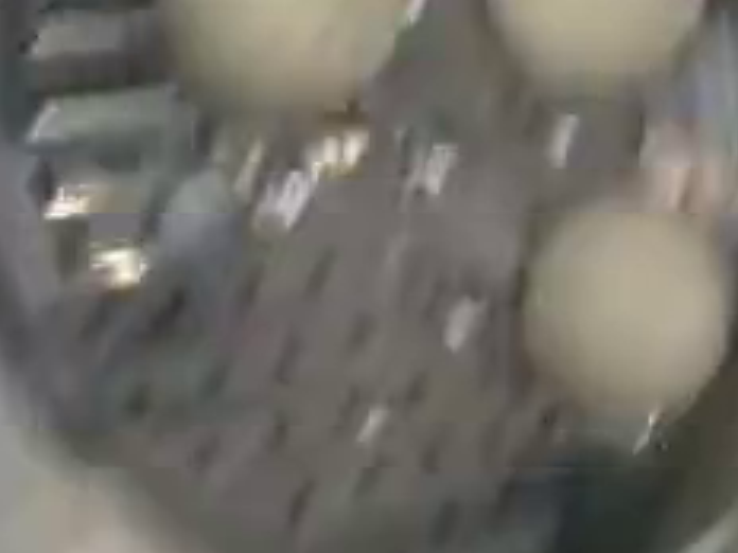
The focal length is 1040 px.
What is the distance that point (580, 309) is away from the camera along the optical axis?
1.110 feet

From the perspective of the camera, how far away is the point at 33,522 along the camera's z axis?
42.7 centimetres

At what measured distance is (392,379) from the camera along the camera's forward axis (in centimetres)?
34.2

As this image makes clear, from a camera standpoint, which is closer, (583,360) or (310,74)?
(310,74)

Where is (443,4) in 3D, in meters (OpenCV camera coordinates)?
(0.024, -0.090, 0.355)

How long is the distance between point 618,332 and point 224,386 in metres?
0.126

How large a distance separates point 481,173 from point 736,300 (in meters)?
0.106

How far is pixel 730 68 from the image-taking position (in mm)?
390

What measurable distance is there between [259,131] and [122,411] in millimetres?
96

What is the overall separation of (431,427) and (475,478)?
2.4cm

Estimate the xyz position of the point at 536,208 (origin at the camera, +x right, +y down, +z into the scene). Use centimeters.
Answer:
(5.7, -2.3, 36.5)

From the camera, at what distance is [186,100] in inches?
12.45

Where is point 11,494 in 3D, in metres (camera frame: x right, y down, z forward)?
(-0.151, 0.092, 0.423)

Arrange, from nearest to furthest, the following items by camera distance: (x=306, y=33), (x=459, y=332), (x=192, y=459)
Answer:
1. (x=306, y=33)
2. (x=192, y=459)
3. (x=459, y=332)

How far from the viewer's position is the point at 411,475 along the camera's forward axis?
13.52 inches

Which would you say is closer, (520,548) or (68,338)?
(68,338)

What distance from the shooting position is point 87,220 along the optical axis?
30.1 centimetres

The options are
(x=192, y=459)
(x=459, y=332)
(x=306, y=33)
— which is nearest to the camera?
(x=306, y=33)

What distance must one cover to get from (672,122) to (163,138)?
190mm

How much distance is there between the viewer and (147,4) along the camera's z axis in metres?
0.311

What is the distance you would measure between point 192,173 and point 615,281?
0.138 metres

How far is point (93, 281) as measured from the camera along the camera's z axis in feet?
0.990
